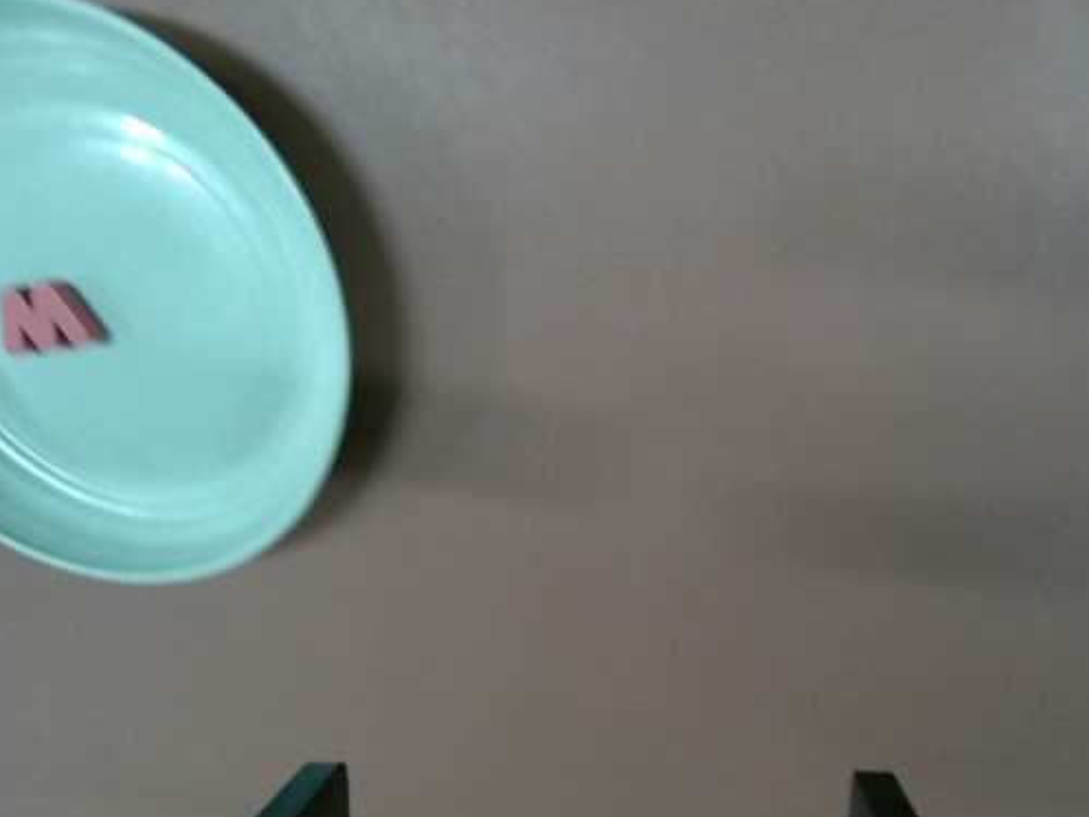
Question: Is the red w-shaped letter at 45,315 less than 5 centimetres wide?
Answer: yes

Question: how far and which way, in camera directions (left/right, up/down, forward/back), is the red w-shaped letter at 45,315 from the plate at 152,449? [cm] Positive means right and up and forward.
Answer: -2.7, 4.7, -2.1

